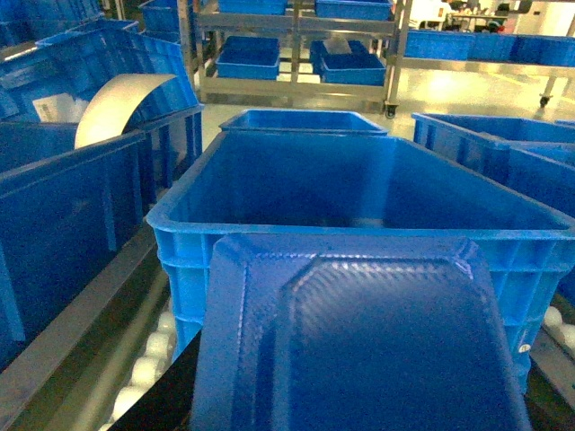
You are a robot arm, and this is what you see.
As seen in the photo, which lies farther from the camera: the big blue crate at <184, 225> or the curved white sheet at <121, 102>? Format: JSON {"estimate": "curved white sheet"}
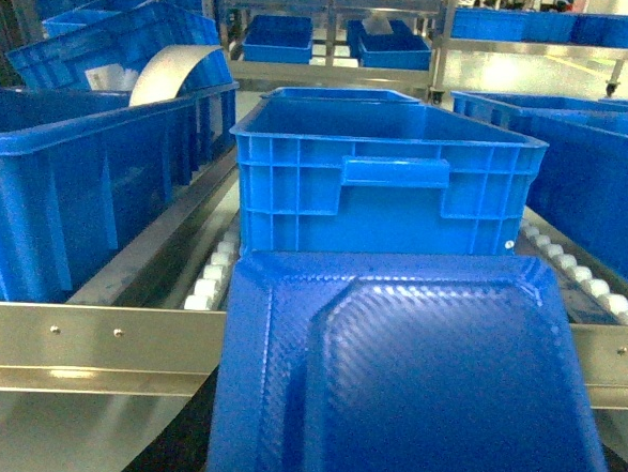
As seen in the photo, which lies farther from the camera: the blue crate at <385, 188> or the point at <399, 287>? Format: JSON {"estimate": "blue crate at <385, 188>"}
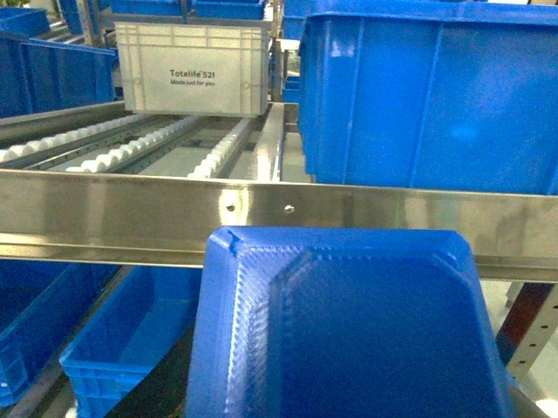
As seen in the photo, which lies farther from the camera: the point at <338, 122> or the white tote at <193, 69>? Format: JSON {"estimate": "white tote at <193, 69>"}
